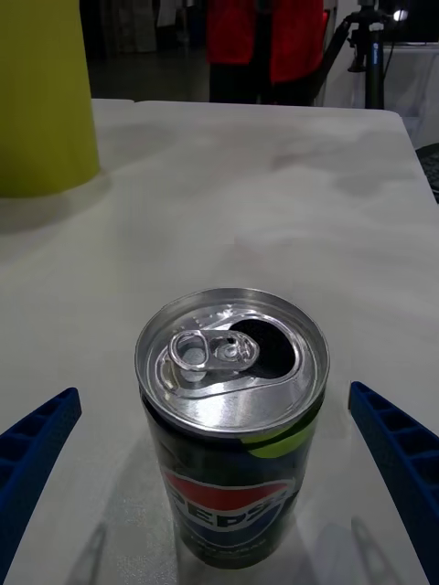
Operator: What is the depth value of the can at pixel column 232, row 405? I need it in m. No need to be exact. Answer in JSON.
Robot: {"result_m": 0.09}
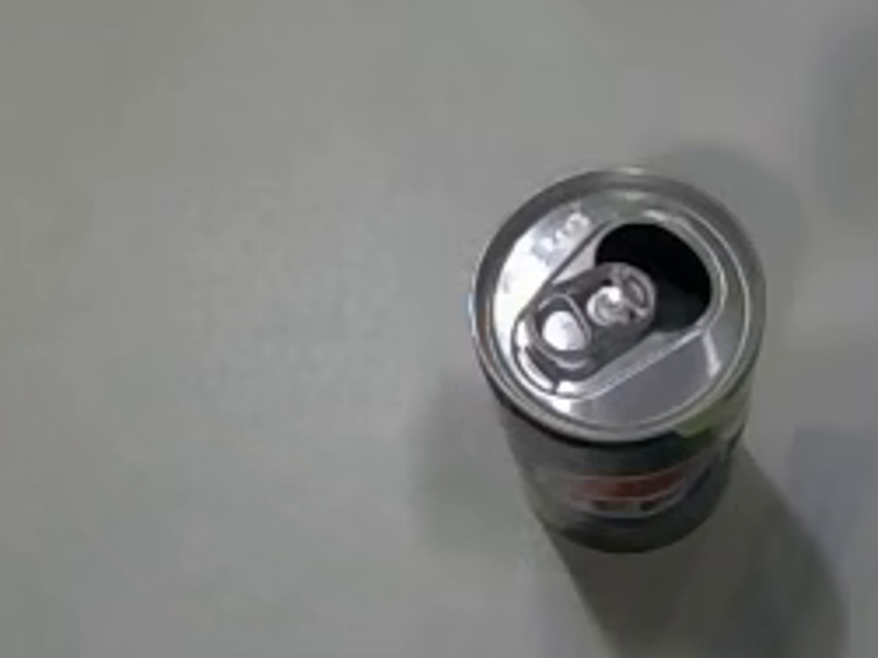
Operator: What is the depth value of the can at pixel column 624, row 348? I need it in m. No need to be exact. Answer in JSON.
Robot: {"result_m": 0.25}
